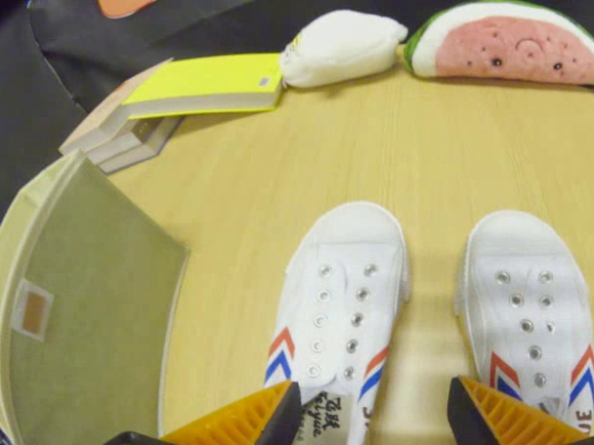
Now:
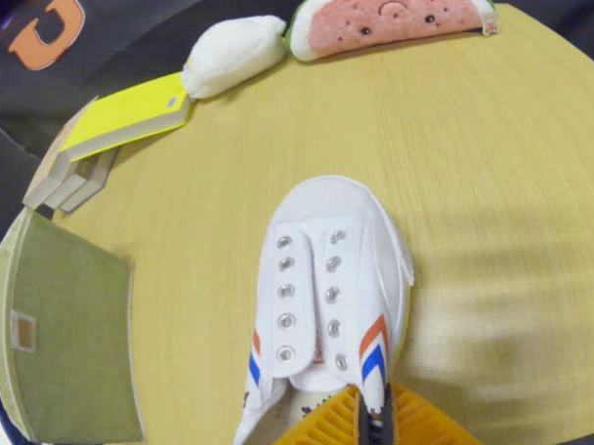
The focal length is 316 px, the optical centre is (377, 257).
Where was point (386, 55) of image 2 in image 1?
[504, 90]
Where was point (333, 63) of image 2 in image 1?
[449, 86]
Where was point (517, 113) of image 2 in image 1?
out of view
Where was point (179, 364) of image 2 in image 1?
[237, 384]
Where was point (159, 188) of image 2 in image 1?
[235, 172]
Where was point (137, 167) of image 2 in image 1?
[206, 142]
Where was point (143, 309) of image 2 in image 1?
[191, 308]
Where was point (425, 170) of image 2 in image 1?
[560, 221]
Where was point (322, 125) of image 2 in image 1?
[449, 149]
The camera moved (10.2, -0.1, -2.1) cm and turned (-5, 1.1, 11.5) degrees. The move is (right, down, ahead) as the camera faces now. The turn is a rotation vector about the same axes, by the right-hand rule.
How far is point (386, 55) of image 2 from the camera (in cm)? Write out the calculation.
Same point in image 1: (504, 90)
Lens distortion: too large to triangulate
Depth by eye ≈ 35.3 cm
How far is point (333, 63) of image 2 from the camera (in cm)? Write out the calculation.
Same point in image 1: (449, 86)
Lens distortion: too large to triangulate
Depth by eye ≈ 37.0 cm
